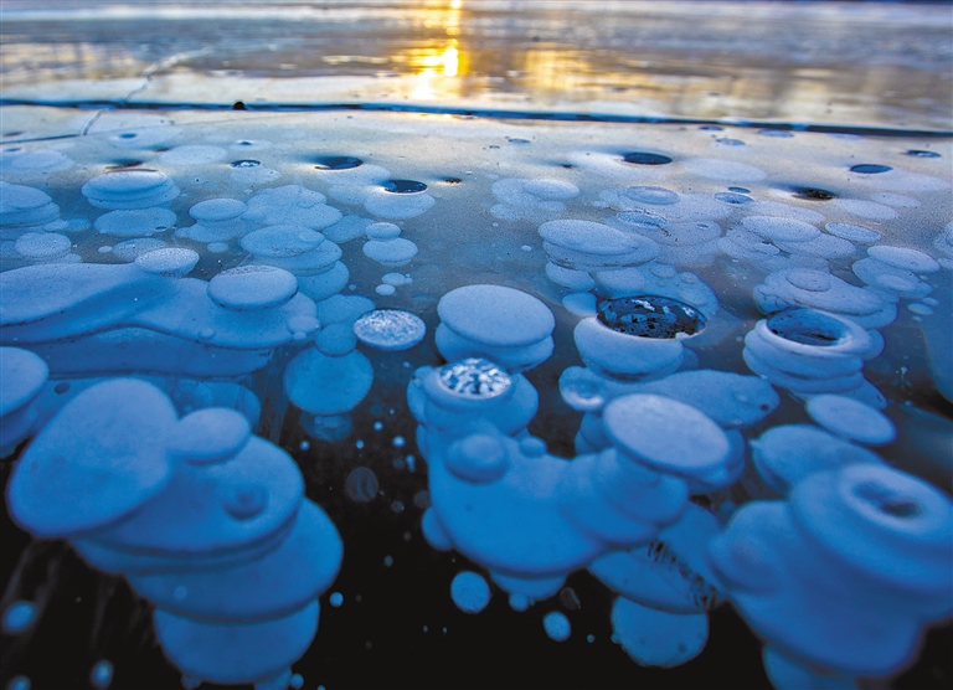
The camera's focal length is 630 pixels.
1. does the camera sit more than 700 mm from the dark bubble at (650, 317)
yes
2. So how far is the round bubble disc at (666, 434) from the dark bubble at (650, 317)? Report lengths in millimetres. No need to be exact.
333
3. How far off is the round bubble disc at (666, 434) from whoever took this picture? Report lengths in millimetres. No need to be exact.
688
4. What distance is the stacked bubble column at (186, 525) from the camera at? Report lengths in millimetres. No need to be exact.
665
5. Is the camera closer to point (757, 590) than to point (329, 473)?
yes
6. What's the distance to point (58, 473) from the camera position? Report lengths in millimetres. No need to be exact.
664
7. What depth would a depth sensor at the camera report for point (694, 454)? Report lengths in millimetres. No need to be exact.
662
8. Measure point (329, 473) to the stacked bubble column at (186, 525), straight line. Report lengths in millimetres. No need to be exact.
171
